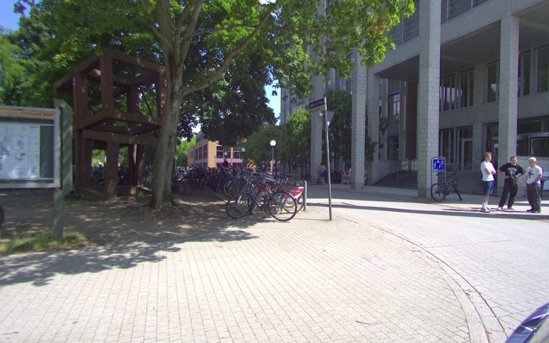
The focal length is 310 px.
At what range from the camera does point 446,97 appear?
2584 cm

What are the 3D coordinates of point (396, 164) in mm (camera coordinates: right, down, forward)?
(10497, -573, 26556)

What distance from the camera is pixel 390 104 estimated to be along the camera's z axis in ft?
101

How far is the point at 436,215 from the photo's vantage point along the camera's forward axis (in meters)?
9.02

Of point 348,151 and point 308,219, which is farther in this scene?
point 348,151

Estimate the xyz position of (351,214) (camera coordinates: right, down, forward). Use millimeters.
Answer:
(2135, 1130, 8570)

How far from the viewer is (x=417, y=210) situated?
32.2ft

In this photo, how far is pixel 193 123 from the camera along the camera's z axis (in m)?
22.6

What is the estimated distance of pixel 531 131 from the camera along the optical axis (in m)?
20.6

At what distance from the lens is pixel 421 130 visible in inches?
554

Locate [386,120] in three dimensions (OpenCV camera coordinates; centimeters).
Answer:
(1009, -441, 2789)

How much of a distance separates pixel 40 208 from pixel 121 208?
94.0 inches

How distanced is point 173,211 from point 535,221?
956 centimetres

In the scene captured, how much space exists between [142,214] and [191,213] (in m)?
1.11

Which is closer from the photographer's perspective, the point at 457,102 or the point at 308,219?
the point at 308,219

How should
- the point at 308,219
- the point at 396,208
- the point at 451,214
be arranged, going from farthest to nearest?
the point at 396,208, the point at 451,214, the point at 308,219

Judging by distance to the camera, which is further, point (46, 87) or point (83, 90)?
point (46, 87)

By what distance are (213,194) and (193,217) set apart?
5.06 meters

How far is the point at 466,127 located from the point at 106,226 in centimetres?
3041

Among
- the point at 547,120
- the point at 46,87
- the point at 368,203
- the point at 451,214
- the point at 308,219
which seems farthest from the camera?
the point at 547,120

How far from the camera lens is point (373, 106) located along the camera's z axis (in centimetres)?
2571

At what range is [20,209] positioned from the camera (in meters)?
8.61

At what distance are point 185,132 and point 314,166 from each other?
987cm
